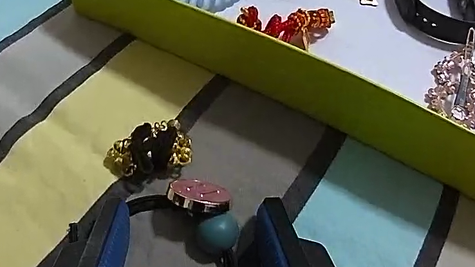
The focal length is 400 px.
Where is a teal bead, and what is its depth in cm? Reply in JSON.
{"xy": [219, 231], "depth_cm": 11.2}
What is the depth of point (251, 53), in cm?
14.0
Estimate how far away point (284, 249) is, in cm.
9.2
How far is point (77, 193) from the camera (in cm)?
13.4
